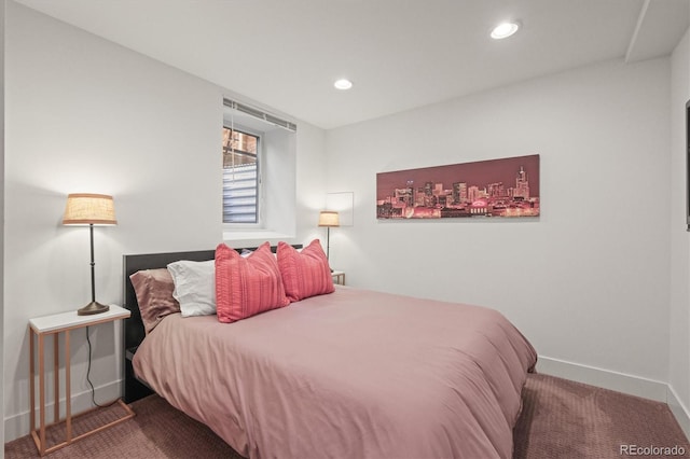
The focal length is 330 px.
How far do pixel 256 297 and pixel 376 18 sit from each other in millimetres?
1938

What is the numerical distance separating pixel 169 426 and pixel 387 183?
2.87m

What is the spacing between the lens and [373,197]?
12.7 feet

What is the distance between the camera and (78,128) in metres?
2.20

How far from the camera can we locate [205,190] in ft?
9.67

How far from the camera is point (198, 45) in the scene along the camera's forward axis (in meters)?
2.38

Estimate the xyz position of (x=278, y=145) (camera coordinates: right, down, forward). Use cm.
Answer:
(-79, -100, 396)

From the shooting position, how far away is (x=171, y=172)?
106 inches

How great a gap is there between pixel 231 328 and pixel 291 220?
2.06m

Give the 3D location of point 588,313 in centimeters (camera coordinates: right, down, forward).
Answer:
(193, 66, 264)

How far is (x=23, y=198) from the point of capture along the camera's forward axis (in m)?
1.99

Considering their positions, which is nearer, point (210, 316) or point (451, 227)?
point (210, 316)

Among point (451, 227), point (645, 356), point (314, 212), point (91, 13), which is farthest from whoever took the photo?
point (314, 212)

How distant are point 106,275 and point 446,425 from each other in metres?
2.36

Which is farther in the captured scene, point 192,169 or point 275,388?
point 192,169

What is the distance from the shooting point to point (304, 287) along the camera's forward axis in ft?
8.64

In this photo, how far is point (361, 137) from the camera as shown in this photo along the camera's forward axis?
395 cm

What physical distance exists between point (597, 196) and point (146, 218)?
3.49 m

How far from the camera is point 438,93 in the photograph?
3.15 metres

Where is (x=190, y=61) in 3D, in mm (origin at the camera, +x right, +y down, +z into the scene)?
(-1214, -1316, 2611)

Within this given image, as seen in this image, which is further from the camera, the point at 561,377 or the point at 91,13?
the point at 561,377

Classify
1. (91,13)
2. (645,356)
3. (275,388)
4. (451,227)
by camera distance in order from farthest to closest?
(451,227) → (645,356) → (91,13) → (275,388)

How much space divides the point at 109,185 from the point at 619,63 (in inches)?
152
